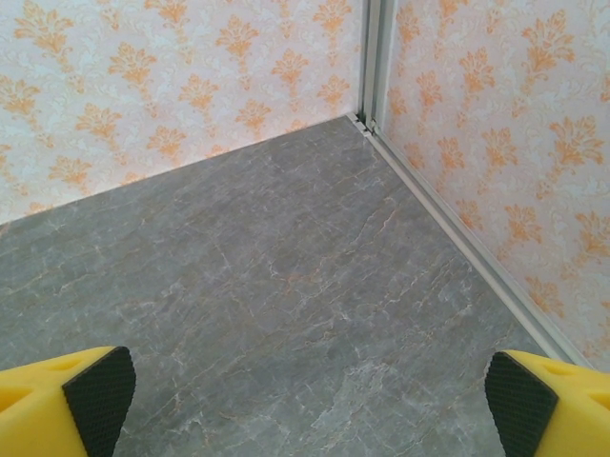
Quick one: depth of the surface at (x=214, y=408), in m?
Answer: approximately 0.368 m
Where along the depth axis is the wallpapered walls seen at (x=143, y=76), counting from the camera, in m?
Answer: approximately 0.493 m
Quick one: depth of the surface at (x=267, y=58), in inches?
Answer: approximately 21.5 in
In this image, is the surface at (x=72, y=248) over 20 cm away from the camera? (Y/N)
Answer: Y
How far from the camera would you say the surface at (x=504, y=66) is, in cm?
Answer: approximately 39.0 cm
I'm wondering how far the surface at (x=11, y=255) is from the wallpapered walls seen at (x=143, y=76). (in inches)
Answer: approximately 11.8 in
